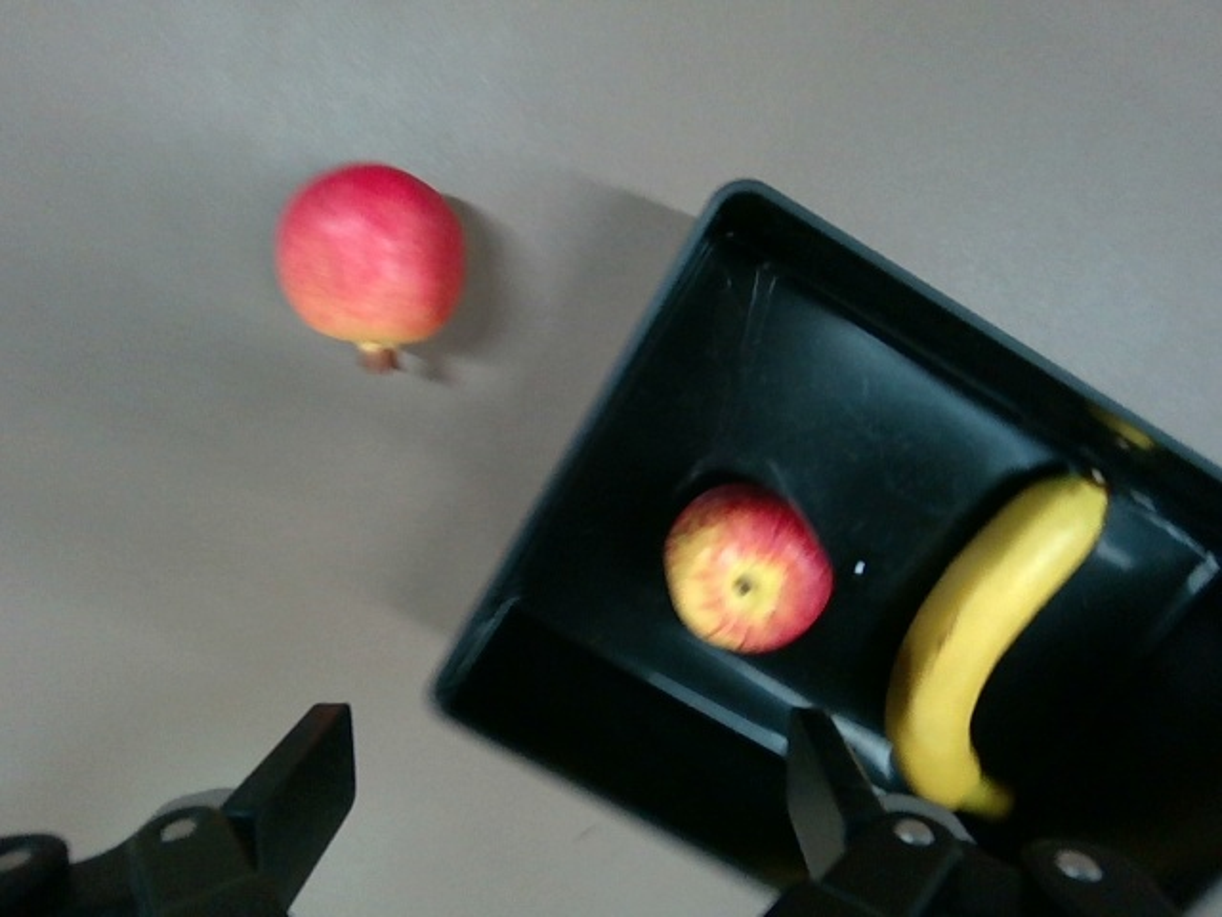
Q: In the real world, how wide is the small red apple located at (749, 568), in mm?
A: 67
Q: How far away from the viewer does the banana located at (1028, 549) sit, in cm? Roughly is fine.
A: 33
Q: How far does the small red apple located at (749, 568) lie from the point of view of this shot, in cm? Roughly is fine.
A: 31
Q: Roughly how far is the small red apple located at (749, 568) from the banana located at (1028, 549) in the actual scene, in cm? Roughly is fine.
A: 13
